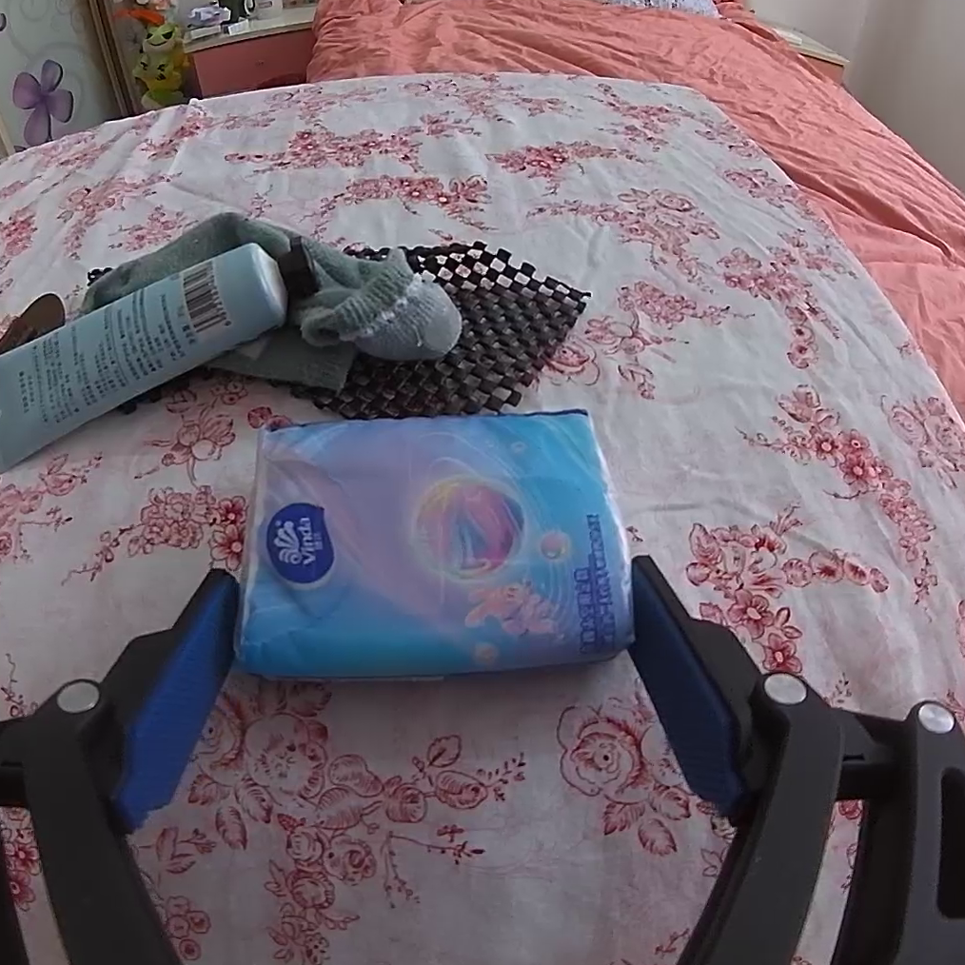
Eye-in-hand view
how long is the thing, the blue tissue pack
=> 0.071m
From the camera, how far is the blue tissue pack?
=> 0.104m
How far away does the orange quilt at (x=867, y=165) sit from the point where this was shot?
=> 0.831m
